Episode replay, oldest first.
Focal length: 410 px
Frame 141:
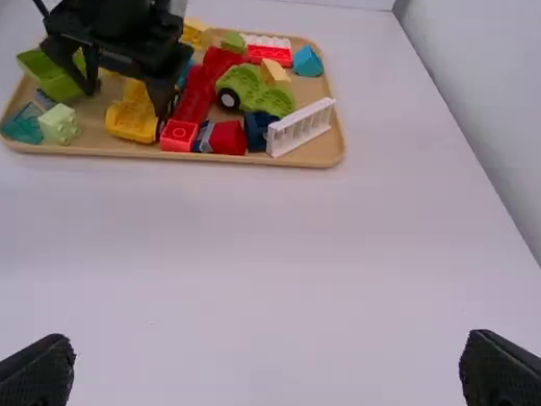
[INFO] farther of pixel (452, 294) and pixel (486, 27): pixel (486, 27)
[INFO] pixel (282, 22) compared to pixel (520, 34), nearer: pixel (520, 34)
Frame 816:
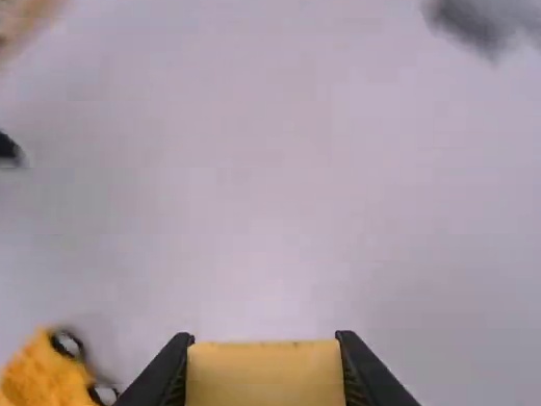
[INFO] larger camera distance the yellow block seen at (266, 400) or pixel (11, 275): pixel (11, 275)
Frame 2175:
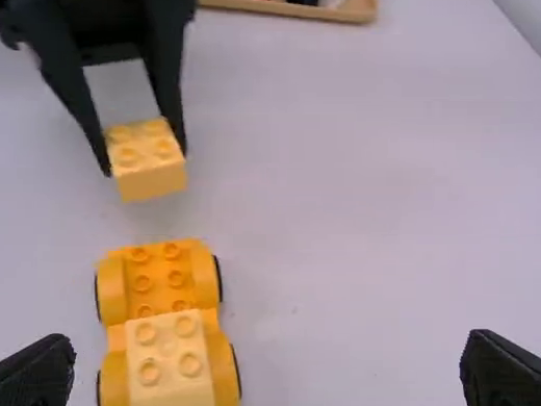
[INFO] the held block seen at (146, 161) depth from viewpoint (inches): 7
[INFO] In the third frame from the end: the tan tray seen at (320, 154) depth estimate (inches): 19
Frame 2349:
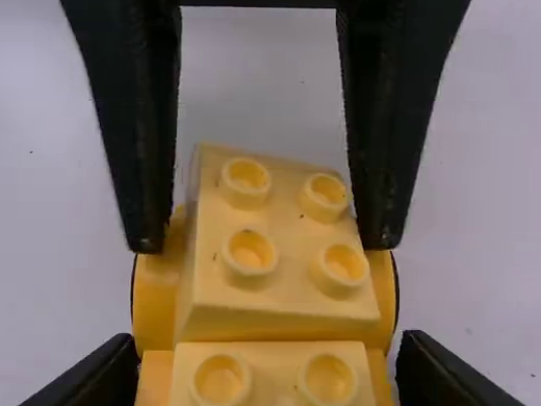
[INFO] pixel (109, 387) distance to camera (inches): 3
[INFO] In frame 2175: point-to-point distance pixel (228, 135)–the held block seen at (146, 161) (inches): 5
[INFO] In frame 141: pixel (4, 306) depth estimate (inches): 13
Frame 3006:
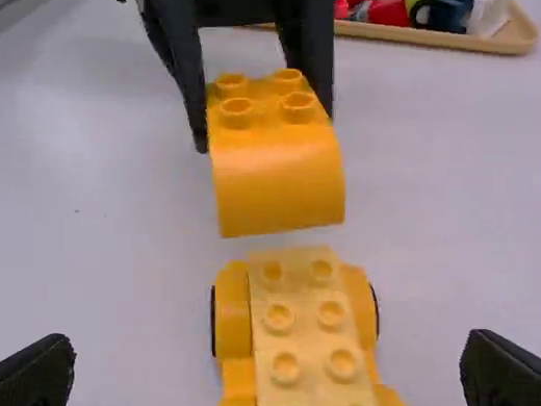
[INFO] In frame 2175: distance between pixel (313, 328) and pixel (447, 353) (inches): 3
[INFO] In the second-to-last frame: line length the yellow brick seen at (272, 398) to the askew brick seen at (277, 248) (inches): 1
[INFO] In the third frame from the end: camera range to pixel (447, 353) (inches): 9
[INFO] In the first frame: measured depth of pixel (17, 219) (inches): 15
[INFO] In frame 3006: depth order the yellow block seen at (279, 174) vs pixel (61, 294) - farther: pixel (61, 294)
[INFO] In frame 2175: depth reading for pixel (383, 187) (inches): 12
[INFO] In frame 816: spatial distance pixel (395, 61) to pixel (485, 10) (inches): 3
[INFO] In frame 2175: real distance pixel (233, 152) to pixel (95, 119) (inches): 5
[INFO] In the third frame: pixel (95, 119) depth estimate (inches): 7
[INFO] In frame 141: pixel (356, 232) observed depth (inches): 16
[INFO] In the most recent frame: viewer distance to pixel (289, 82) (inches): 5
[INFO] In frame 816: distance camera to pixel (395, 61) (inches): 12
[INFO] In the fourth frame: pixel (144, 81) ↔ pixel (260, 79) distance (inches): 5
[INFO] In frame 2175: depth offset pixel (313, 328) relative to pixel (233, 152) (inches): -3
